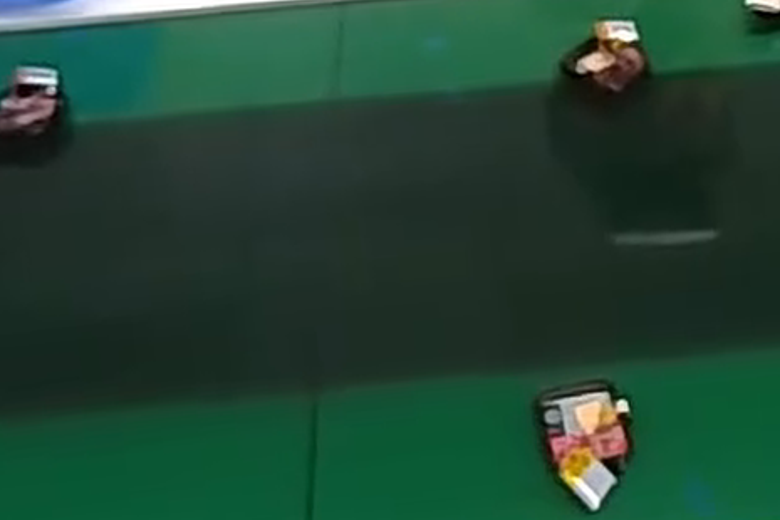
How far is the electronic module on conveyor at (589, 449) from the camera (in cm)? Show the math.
Endpoints: (589, 383), (589, 515)
Physical size ≈ 5.6 cm
Size in pixels = 515 − 383 = 132 px
Focal length ≈ 1330 px
Depth = focal length × physical size ÷ size in pixels = 1330 × 5.6 ÷ 132 = 56.4 cm
